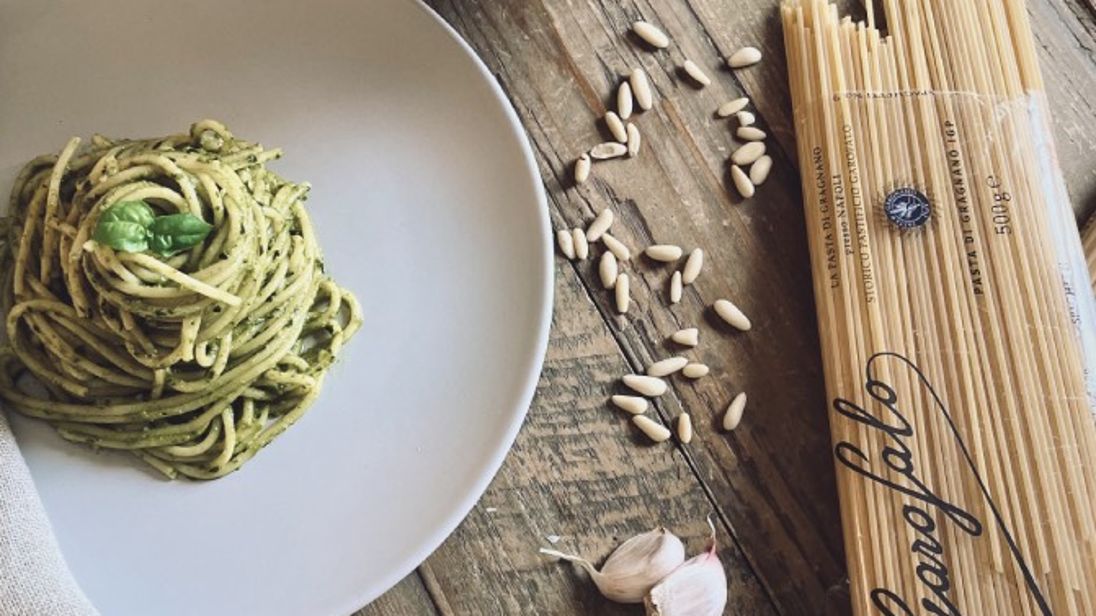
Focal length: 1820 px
- Can you estimate how wide the garlic clove @ (632, 566) actually is?
[A] 11.3 centimetres
[B] 4.0 centimetres
[C] 6.7 centimetres
[D] 2.4 centimetres
- D
- What's the physical length of the garlic clove @ (632, 566)?
[A] 9.3 centimetres
[B] 5.1 centimetres
[C] 2.8 centimetres
[D] 1.5 centimetres
- B
- How far apart, point to point, are the spaghetti with pesto @ (165, 308) and the white ceramic plate @ (374, 226)?
[A] 8.4 centimetres
[B] 3.8 centimetres
[C] 18.4 centimetres
- A
